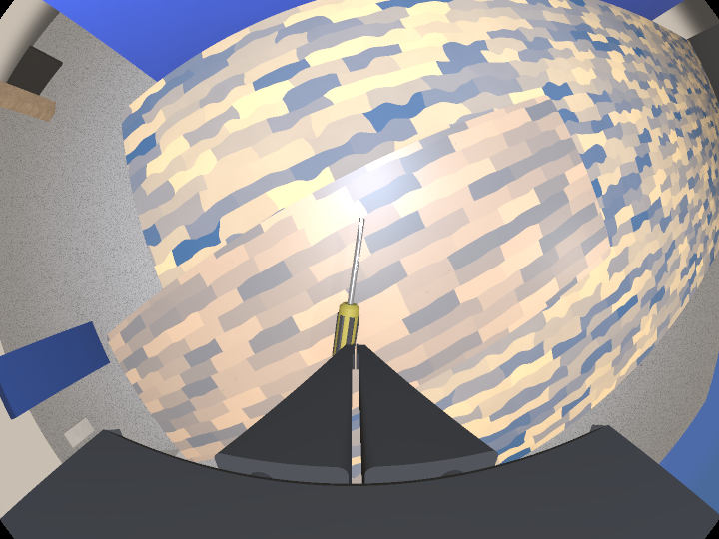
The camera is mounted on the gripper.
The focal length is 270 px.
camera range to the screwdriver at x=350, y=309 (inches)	9.2
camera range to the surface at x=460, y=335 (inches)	10.2
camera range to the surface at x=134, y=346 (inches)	10.1
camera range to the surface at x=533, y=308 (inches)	10.1
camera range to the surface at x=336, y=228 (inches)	9.7
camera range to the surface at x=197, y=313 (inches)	9.9
